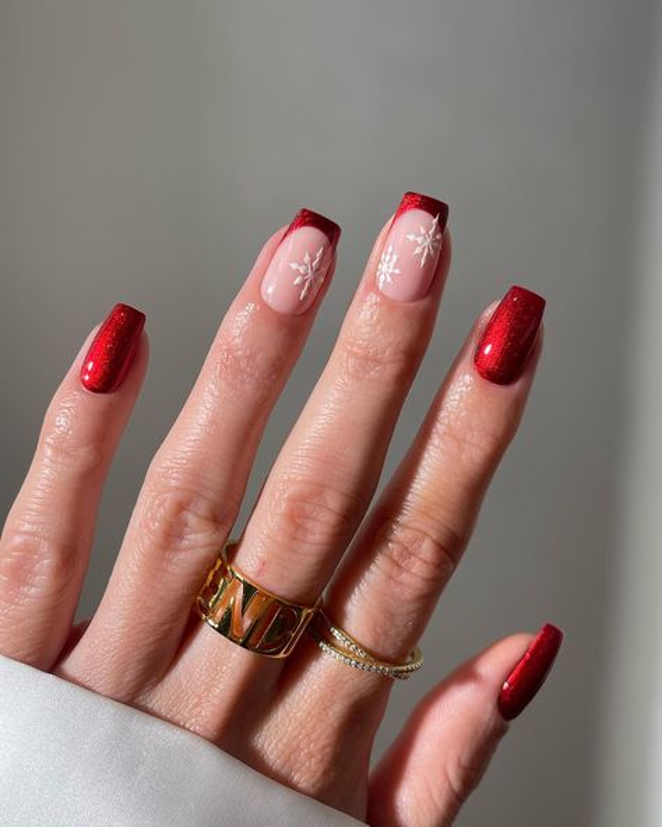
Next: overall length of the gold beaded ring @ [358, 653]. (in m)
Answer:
0.019
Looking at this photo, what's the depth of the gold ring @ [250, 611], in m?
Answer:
0.280
